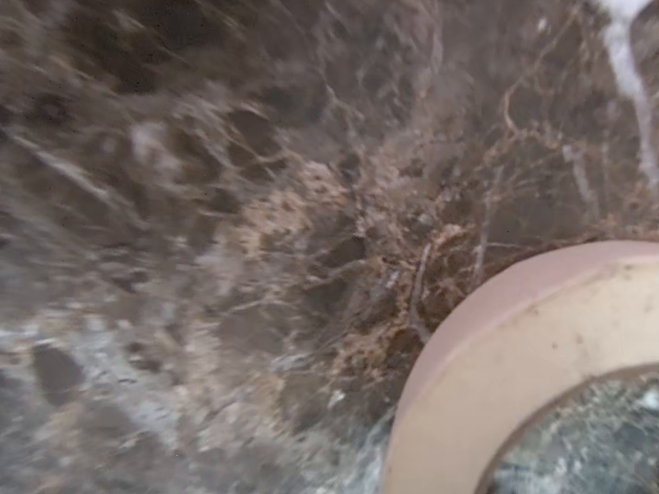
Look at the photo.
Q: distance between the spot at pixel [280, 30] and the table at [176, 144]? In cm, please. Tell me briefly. Close to 3.8 cm.
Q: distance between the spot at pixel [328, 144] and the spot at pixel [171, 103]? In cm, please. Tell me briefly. Close to 4.2 cm.
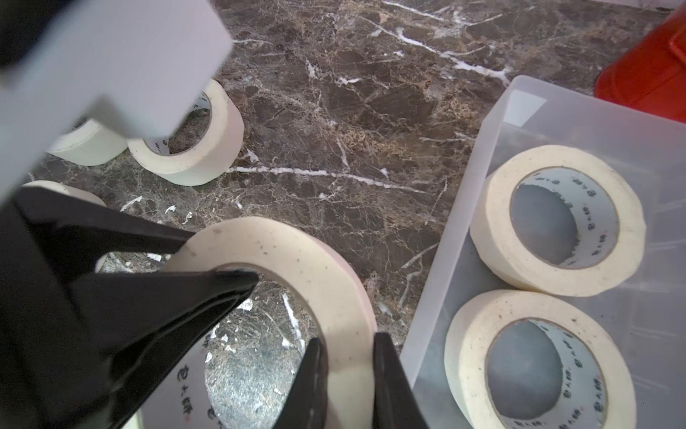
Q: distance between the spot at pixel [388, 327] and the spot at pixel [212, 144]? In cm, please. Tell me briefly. Close to 24.1 cm.
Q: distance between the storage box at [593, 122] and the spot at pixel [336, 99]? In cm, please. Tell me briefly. Close to 24.5 cm.
